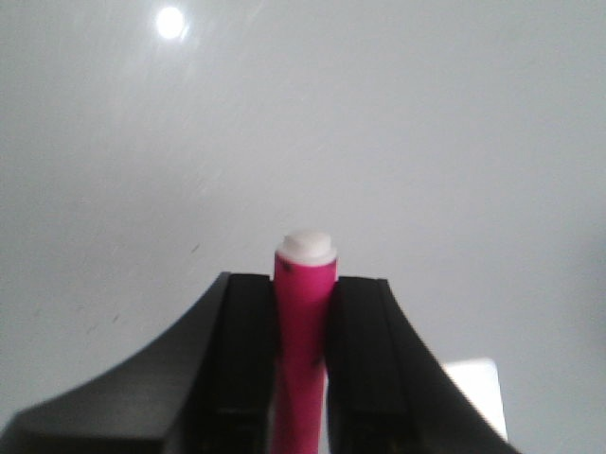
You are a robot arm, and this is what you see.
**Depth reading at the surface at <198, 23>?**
228mm

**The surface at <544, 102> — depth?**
245mm

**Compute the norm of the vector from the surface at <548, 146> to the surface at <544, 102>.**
23mm

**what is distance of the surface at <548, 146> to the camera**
244mm

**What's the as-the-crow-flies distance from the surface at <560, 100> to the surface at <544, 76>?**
15mm

